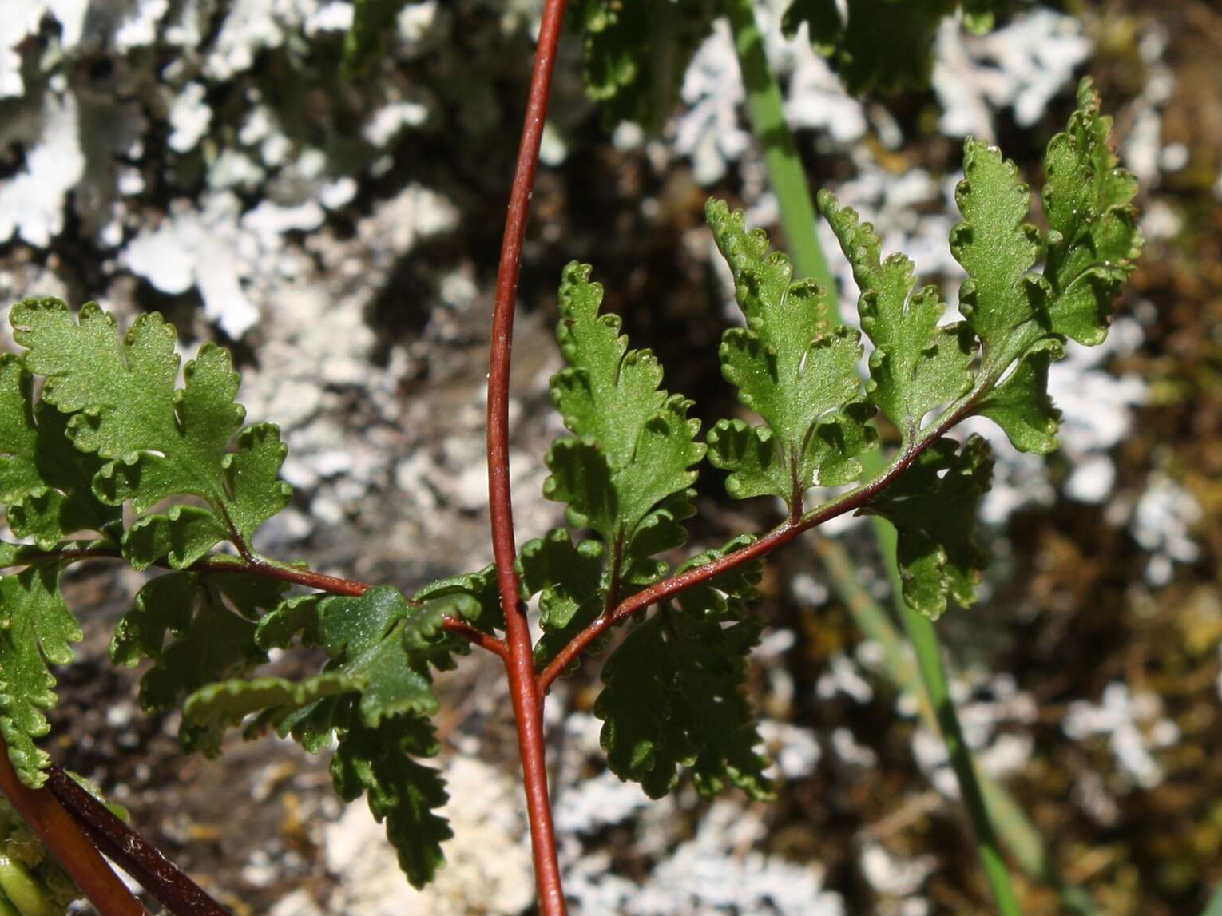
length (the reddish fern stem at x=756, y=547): 2.6 centimeters.
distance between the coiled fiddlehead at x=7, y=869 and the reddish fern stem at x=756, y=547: 4.1 centimeters.
